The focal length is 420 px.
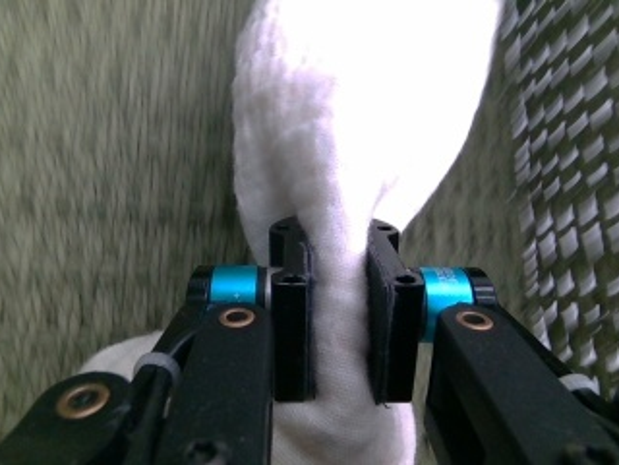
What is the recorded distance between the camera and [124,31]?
148mm

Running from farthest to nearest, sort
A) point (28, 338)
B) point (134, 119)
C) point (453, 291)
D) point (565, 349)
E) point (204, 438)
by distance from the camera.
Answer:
point (565, 349) → point (134, 119) → point (28, 338) → point (453, 291) → point (204, 438)

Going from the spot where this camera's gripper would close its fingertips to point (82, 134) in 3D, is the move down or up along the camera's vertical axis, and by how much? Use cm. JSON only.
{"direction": "up", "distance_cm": 4.0}

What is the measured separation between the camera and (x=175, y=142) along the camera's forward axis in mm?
147

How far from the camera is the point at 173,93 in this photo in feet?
0.491

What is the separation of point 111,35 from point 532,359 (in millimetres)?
160

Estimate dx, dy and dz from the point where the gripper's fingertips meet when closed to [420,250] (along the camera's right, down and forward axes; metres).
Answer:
(0.040, 0.000, 0.058)

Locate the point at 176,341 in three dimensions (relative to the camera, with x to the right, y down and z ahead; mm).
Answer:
(-23, 19, 70)

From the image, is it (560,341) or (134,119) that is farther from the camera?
(560,341)

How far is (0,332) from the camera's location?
11.8 centimetres

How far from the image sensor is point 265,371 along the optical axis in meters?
0.059

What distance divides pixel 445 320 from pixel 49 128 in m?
0.134

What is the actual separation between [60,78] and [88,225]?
52 millimetres

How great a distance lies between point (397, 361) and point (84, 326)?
97mm

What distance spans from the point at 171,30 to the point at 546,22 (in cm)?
16.2

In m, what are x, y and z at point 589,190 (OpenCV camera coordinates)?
(0.106, -0.016, 0.163)

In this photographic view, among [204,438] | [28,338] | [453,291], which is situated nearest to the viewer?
[204,438]

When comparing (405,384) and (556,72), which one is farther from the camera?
(556,72)

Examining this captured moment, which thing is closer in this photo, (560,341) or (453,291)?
(453,291)

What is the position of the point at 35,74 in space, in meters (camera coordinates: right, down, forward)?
(-0.092, -0.053, 0.135)

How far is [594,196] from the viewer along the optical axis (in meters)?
0.160

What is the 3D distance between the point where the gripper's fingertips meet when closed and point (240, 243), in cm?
4.5

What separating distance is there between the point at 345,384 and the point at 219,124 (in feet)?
0.345

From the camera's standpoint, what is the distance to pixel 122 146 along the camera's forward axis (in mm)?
140

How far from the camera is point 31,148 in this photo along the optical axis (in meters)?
0.130

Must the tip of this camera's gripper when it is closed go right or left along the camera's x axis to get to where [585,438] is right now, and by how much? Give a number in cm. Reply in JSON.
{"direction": "right", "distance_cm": 2.7}

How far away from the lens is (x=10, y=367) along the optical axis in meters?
0.117
